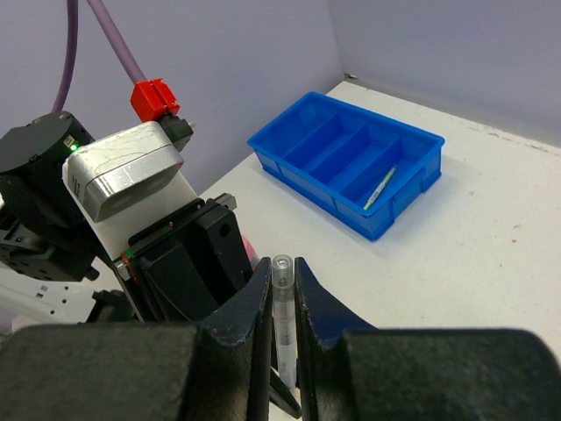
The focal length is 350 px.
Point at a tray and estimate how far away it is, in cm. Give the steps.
Position in the image: (351, 158)
Endpoints: (315, 203), (374, 112)
Apparent size = √((374 - 315)² + (203 - 112)²) = 108 px
Actual size ≈ 20.7 cm
Distance = focal length × actual size / apparent size = 350 × 20.7 / 108 = 67.1 cm
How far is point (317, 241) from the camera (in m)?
0.620
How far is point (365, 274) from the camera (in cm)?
55.0
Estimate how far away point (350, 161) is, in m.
0.703
